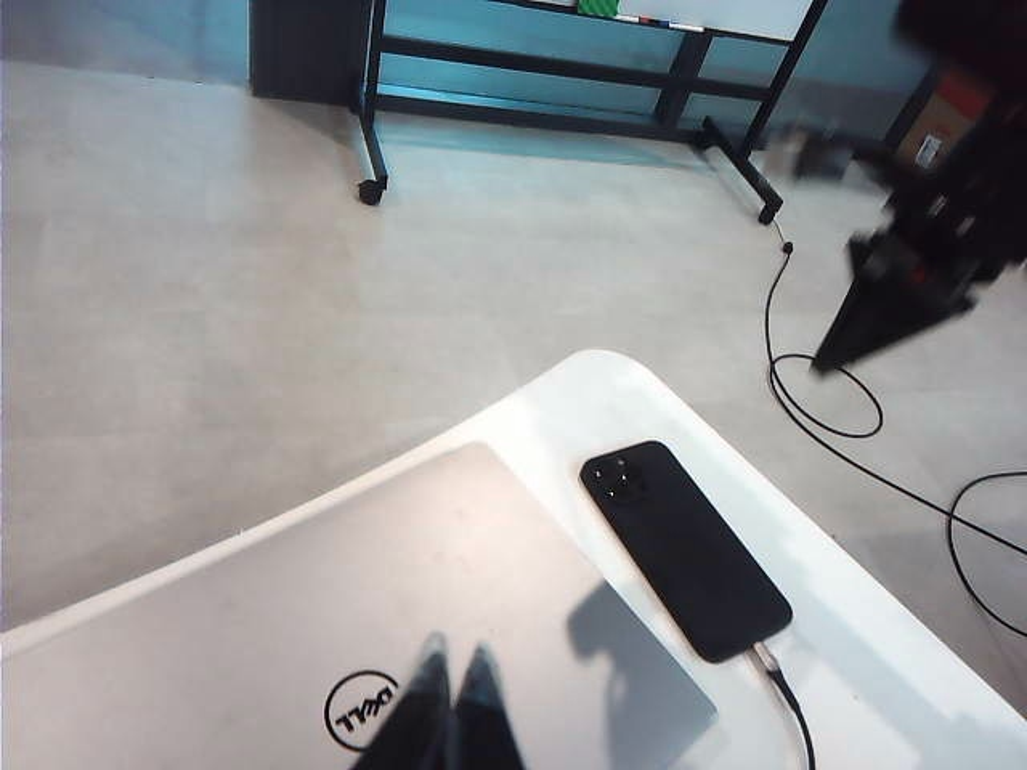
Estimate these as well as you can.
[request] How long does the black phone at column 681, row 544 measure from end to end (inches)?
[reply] 6.4
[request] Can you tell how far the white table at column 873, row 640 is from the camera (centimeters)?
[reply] 49.8
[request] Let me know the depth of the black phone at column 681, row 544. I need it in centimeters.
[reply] 49.4
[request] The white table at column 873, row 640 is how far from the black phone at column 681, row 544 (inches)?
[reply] 5.8
